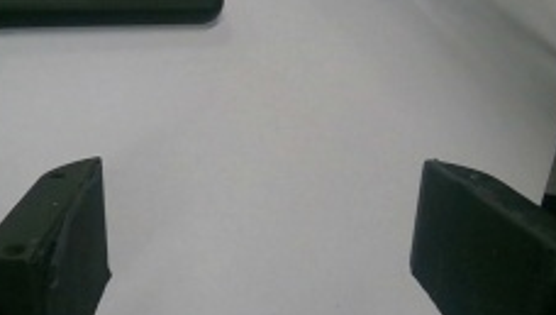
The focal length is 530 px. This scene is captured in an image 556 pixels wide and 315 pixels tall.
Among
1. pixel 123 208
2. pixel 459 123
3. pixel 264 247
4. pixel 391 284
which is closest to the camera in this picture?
pixel 123 208

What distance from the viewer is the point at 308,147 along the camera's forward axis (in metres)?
0.24

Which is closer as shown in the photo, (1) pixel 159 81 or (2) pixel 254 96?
(1) pixel 159 81

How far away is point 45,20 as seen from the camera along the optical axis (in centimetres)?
19.6

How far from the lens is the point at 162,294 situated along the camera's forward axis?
0.545 ft

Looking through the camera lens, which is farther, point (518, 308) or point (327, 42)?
point (327, 42)

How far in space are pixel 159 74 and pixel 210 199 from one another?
2.29 inches

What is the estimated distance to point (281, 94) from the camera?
24.6 centimetres

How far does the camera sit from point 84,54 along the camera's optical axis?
0.659 feet

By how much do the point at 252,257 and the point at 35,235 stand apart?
0.13 m

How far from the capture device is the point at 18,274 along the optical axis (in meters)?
0.07

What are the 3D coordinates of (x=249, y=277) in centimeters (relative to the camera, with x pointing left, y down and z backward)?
(1.0, 4.3, -18.6)

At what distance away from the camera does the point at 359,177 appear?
244 mm

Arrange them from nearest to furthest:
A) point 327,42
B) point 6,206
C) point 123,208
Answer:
point 6,206, point 123,208, point 327,42

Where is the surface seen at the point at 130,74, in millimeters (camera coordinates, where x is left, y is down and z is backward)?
(59, -33, -207)

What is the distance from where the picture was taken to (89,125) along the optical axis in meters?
0.19

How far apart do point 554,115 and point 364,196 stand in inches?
7.53

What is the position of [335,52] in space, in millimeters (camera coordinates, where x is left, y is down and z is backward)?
(-28, -53, -283)

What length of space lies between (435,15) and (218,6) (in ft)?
0.56

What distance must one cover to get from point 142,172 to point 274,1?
5.32 inches

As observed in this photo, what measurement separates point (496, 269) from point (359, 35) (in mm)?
232

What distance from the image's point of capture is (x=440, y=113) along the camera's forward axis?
30.1 centimetres

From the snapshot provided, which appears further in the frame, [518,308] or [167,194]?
[167,194]
